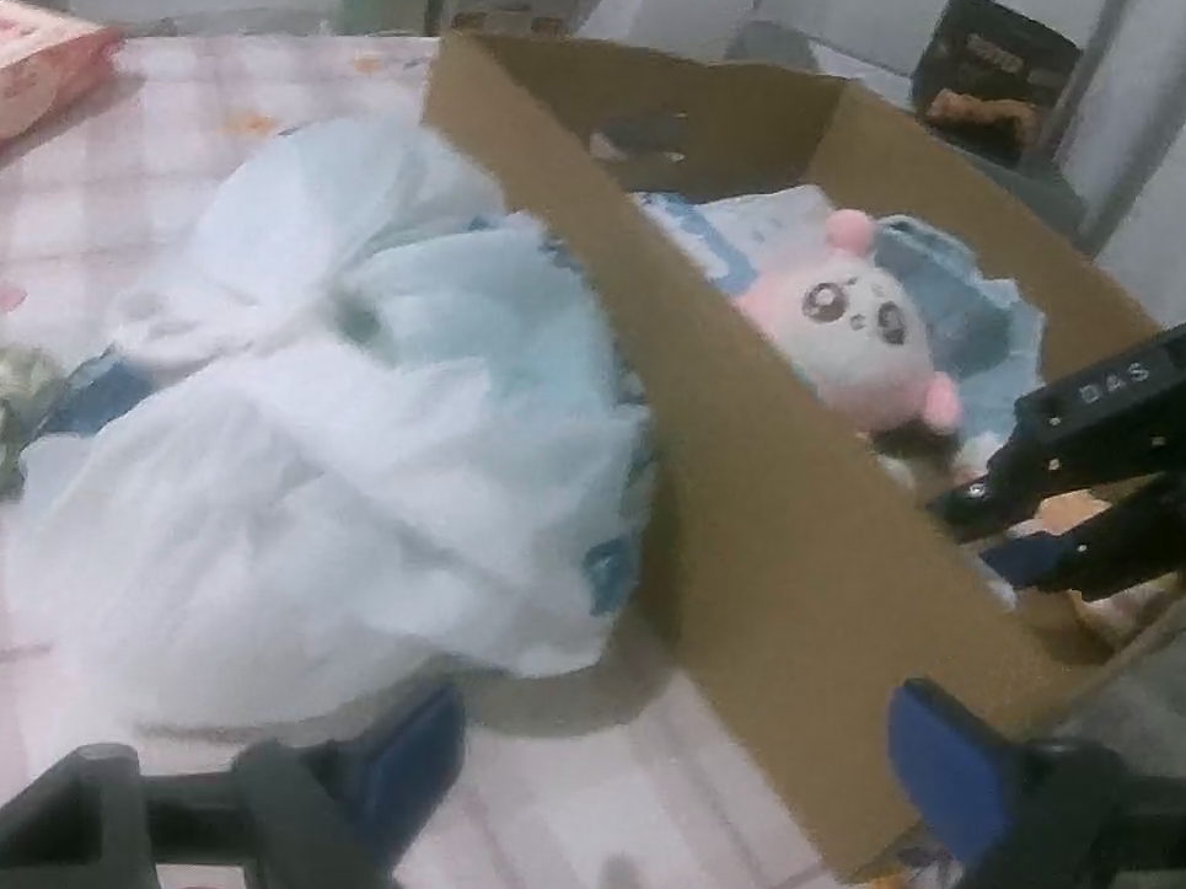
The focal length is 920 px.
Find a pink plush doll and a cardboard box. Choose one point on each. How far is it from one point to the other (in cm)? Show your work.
Pink plush doll: at (849, 328), depth ~ 39.8 cm
Cardboard box: at (794, 578), depth ~ 26.8 cm
Difference in the image plane ~ 10.6 cm
Depth difference = 39.8 - 26.8 = 13.0 cm
Distance = sqrt(difference in the image plane**2 + depth difference**2) = sqrt(10.6**2 + 13.0**2) = 16.8 cm
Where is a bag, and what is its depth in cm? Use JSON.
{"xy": [398, 461], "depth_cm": 21.7}
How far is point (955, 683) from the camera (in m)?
0.231
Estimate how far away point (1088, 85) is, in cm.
125.9
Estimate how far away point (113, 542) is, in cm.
21.4
